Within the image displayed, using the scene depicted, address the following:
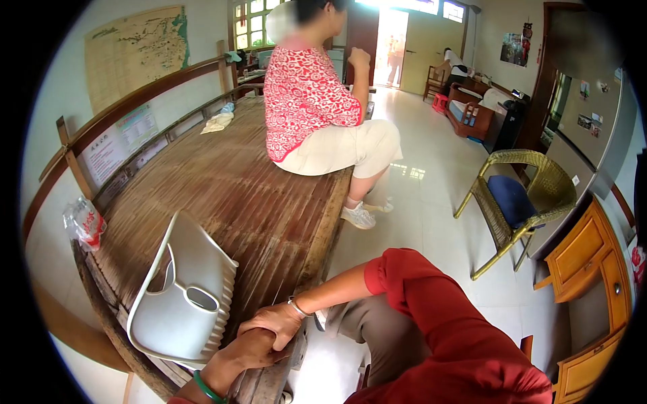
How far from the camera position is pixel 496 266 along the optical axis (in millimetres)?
1045

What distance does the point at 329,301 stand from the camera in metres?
0.337

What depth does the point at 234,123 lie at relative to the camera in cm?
120.5

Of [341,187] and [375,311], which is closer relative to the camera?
[375,311]

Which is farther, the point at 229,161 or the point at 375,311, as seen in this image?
the point at 229,161

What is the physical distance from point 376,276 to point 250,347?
244mm

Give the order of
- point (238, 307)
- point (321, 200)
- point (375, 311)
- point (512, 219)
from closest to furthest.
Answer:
point (375, 311) < point (238, 307) < point (321, 200) < point (512, 219)

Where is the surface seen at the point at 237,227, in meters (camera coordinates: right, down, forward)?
(-0.315, 0.084, 0.601)

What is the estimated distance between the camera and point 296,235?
0.593 metres

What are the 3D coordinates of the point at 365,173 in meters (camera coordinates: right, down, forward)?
(0.102, -0.097, 0.726)

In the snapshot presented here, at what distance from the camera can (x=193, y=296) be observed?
36.1 centimetres

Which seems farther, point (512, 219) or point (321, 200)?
point (512, 219)

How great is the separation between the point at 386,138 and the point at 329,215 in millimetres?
310

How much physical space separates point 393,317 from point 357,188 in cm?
58.8

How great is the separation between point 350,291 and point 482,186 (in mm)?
1237

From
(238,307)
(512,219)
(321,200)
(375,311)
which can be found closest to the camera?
(375,311)

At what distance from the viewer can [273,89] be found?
0.593m

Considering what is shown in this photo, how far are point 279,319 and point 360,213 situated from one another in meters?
0.665

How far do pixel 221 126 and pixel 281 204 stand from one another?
0.908m

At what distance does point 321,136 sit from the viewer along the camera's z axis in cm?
66.9

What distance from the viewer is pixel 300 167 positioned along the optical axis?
0.738 metres

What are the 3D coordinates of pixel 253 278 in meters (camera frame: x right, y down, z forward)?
(-0.217, 0.201, 0.481)

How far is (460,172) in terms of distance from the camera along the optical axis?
201.0 centimetres
